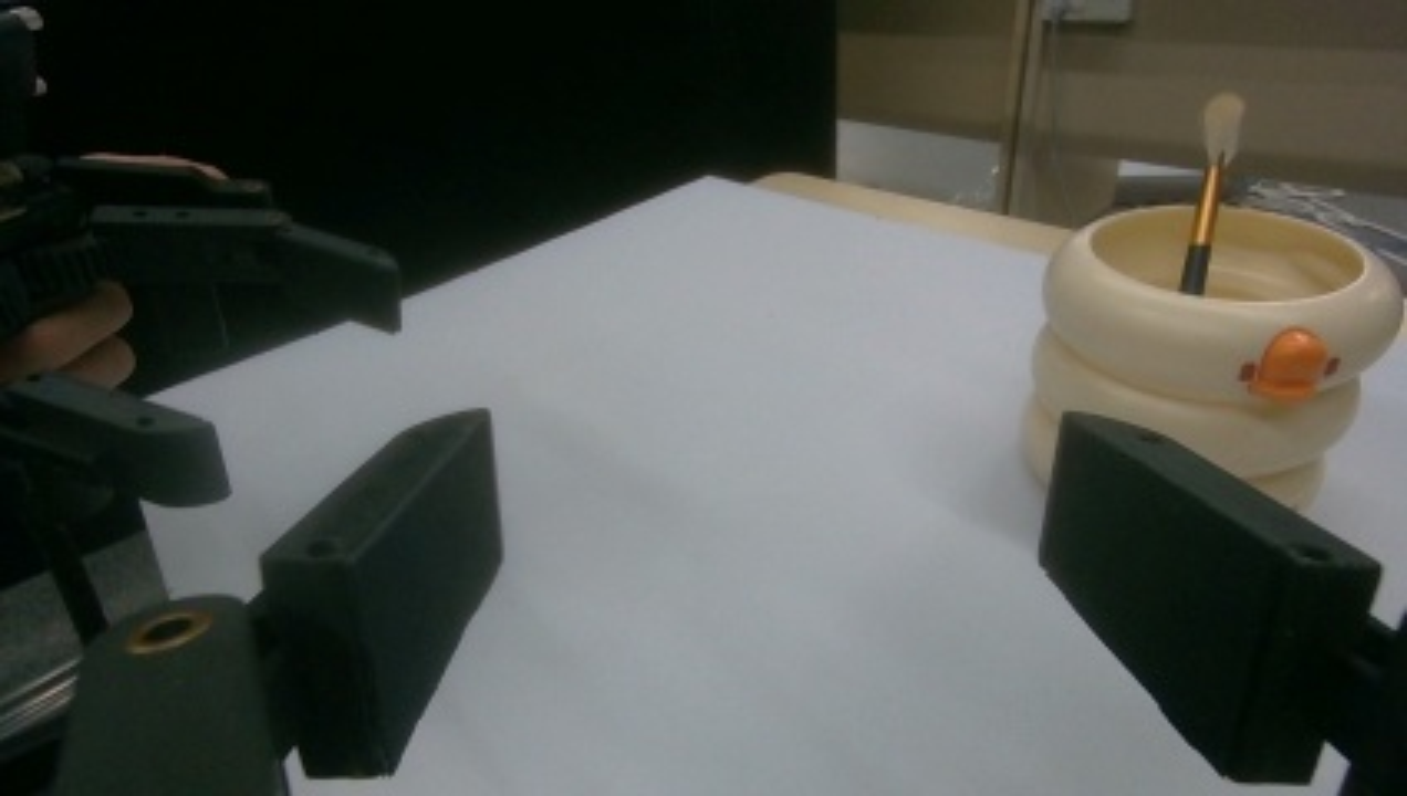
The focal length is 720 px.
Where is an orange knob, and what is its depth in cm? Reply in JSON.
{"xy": [1292, 359], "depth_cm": 20.8}
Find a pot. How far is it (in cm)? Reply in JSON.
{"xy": [1212, 346], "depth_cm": 21.7}
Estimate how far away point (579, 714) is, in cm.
24.0
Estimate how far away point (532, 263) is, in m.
0.549
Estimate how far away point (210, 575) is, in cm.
31.3
